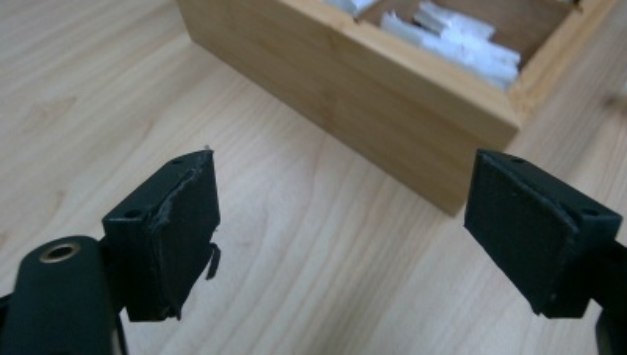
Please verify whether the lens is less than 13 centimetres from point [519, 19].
No

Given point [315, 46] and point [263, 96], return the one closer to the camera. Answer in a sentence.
Measured from the camera, the closer of point [315, 46] and point [263, 96] is point [315, 46].

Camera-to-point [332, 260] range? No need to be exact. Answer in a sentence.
In this image, the depth of point [332, 260] is roughly 17 centimetres.

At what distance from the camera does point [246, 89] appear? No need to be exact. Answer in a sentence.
Seen from the camera, point [246, 89] lies at a depth of 23 centimetres.

